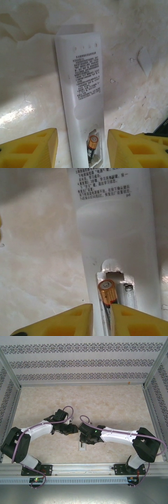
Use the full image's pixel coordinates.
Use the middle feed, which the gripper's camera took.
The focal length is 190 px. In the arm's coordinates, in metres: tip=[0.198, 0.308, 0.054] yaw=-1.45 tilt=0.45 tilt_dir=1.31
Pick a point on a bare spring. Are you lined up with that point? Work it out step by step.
Bare spring: at (128, 287)
Spot straight below the gripper: (116, 292)
Error right in the image: about 0.006 m
Error up in the image: about 0.001 m
Image right, in the arm's axes = (cos(yaw), sin(yaw)) = (cos(-1.45), sin(-1.45)) = (0.121, -0.993)
Image up, in the arm's axes = (-sin(yaw), cos(yaw)) = (0.993, 0.121)
Move = error right * image right + error up * image up = 0.006 * (0.121, -0.993) + 0.001 * (0.993, 0.121) = (0.002, -0.006) m
New position = tip + move = (0.198, 0.308) + (0.002, -0.006) = (0.200, 0.302) m
Length of the move = sqrt(0.002^2 + (-0.006)^2) = 0.006 m
Lined up (within 0.02 m)? 0.006 < 0.02, so yes
